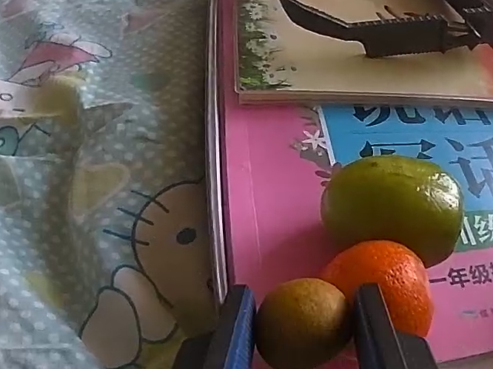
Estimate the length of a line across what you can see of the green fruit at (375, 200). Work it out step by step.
Physical span ~ 5.2 cm
Opposite edges: (324, 189), (462, 221)
Apparent span = sqrt((462 - 324)**2 + (221 - 189)**2) = 142 px
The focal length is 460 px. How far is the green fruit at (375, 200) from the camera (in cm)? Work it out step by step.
Distance from the camera = focal length * physical span / apparent span = 460 * 5.2 / 142 = 16.8 cm
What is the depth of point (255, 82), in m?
0.223
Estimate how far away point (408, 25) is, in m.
0.237
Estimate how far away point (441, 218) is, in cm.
15.7
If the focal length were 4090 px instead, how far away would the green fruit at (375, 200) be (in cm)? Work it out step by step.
Distance from the camera = focal length * physical span / apparent span = 4090 * 5.2 / 142 = 149.8 cm
